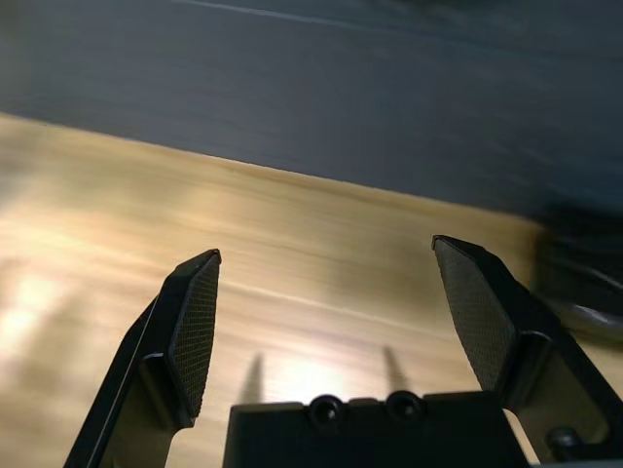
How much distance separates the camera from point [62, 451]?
0.202 metres or so.
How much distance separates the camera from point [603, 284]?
0.234 metres or so.
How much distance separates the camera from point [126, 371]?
0.077 metres or so.
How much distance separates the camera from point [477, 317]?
0.100 metres or so.
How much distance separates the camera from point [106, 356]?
0.225 metres or so.
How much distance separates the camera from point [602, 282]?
0.234 metres or so.
